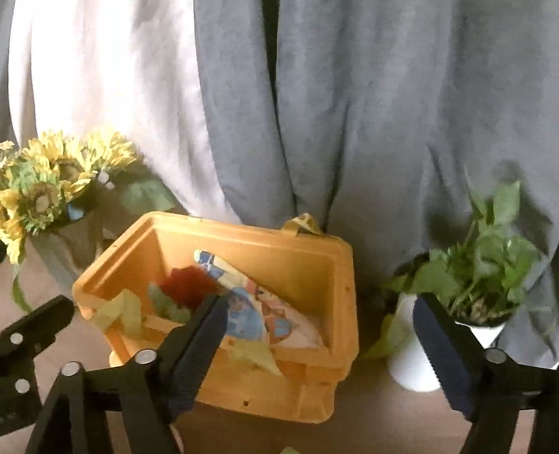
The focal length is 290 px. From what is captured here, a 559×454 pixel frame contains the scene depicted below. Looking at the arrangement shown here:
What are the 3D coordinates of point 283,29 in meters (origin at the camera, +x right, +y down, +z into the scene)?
(-0.003, -0.226, 0.280)

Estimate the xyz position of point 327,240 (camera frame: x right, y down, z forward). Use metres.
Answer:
(0.060, 0.017, 0.363)

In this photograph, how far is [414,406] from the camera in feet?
0.956

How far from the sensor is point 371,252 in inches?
15.03

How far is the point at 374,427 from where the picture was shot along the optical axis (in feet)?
0.892

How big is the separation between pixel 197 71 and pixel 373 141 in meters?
0.299

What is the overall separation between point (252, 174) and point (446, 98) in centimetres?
28.2

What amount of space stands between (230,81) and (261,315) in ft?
0.875

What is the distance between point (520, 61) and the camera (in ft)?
0.629

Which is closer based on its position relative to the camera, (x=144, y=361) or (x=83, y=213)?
(x=144, y=361)

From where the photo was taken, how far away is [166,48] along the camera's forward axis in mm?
349

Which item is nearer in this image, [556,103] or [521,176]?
[556,103]

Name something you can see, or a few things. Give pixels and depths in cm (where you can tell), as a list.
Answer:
- leafy green plant (481, 269)
- pale curtain (103, 33): 31.8 cm
- smooth white pot (415, 359): 28.4 cm

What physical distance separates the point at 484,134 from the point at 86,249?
1.789ft

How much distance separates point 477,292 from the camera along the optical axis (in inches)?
10.45

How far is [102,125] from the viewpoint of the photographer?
0.401 metres

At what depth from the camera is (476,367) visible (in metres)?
0.060

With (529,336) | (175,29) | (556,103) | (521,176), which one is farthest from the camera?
(175,29)
